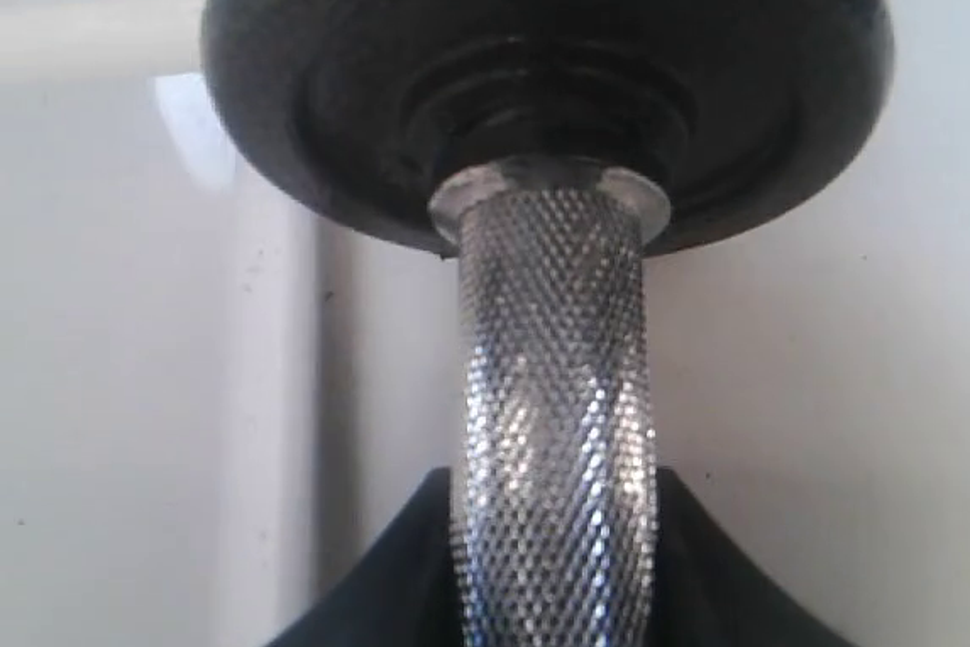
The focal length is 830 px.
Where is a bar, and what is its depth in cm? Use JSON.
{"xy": [551, 488], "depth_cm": 8.4}
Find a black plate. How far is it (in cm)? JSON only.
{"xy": [542, 56], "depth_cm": 8.3}
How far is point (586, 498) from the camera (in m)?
0.084
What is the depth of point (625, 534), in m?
0.085
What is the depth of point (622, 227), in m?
0.092
